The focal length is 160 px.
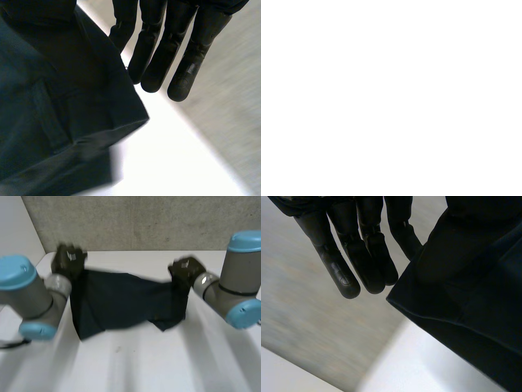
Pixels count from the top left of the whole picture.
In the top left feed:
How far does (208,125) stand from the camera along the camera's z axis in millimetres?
558

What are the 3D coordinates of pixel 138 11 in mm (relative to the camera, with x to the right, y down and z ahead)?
(38, -349, 653)

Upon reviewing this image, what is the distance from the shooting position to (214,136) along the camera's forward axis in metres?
0.551

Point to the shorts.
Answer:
(49, 102)

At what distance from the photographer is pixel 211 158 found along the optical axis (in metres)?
0.531

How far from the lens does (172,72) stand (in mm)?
608

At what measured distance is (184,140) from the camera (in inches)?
19.89

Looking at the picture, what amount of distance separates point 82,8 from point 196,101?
0.656m

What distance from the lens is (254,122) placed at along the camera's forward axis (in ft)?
1.591

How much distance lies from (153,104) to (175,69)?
170 mm

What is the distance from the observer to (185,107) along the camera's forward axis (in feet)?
1.949

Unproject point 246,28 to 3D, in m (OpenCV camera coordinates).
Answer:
(0.348, -0.204, 0.473)

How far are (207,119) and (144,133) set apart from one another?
0.274 meters

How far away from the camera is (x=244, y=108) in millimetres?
494

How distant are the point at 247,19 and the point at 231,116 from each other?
0.969 ft
